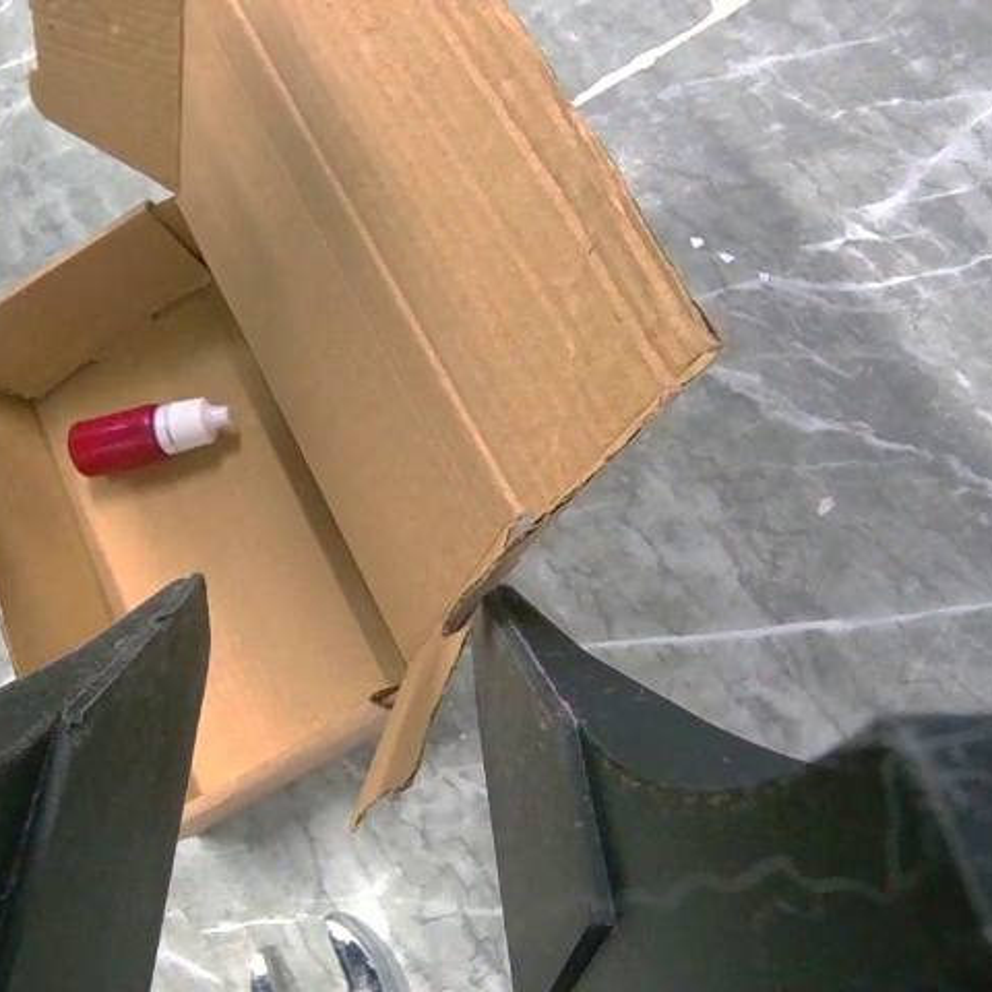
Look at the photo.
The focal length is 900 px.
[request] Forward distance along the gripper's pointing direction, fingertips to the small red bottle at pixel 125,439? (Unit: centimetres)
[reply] 13.1 cm
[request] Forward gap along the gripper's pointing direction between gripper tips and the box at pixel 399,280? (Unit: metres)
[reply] 0.057 m
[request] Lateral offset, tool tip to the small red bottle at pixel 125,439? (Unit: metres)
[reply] Left: 0.081 m
